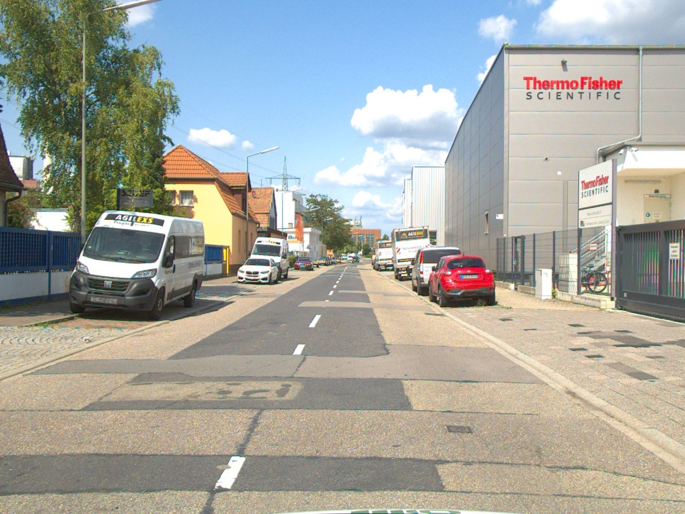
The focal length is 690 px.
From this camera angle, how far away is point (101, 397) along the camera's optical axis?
7.57 m

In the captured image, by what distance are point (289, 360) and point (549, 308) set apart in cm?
1082

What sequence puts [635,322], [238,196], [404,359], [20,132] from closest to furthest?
[404,359]
[635,322]
[20,132]
[238,196]

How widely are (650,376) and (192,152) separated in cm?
4582

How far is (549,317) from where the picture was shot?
1609 centimetres

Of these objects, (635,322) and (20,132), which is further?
(20,132)

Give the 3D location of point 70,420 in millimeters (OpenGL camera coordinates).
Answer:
(-2466, -1414, -6386)

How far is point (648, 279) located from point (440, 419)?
39.5ft

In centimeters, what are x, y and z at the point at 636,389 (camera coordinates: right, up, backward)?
(339, -146, -784)

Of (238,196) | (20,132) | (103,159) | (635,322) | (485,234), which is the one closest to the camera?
(635,322)

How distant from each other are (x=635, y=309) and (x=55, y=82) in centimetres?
1879

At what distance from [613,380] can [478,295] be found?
13.7 meters

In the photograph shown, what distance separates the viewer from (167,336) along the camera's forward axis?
12.9m

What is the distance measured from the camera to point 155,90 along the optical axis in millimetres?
22943

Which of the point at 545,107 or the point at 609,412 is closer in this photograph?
the point at 609,412

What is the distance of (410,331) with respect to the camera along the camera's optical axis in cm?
1409

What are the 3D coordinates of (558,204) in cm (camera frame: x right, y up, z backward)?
(994, 230, -3147)

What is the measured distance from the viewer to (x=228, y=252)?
46821 millimetres

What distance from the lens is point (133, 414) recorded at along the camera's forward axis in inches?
260

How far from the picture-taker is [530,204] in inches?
1244

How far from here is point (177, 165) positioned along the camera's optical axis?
47.5 m

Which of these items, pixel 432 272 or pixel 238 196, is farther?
pixel 238 196

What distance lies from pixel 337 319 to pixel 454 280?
637cm
